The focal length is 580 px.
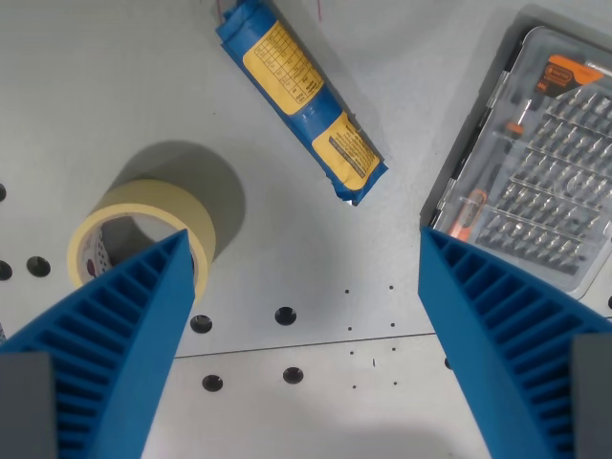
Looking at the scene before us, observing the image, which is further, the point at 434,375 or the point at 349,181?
the point at 434,375

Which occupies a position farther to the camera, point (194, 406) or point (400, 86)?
point (194, 406)

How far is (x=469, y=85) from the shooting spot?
1.319ft

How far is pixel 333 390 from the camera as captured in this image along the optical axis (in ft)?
1.658

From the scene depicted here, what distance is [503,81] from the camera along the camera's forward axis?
0.389m

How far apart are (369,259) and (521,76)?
6.71 inches

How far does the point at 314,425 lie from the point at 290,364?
0.225 feet

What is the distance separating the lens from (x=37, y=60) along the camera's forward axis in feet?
1.271

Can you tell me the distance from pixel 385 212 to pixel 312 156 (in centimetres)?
7.2

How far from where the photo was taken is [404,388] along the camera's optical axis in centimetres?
50.5

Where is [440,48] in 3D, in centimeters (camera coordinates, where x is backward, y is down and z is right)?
(-39.1, -12.6, 8.8)

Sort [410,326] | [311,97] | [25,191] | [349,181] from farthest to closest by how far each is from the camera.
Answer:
[410,326] → [25,191] → [349,181] → [311,97]

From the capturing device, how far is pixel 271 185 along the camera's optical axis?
0.429 metres

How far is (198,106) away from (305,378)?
0.245 metres

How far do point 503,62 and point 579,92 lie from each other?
53mm

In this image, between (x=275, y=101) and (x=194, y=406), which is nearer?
(x=275, y=101)

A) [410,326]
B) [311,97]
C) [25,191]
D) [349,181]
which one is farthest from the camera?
[410,326]

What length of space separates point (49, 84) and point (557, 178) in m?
0.357

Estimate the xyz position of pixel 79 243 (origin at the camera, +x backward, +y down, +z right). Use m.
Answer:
(-0.387, 0.005, -0.152)

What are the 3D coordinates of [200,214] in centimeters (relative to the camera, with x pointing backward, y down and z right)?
(-42.1, -1.5, -7.9)

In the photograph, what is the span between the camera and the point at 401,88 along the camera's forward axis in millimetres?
402

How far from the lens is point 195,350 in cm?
48.7

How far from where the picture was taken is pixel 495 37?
390 millimetres
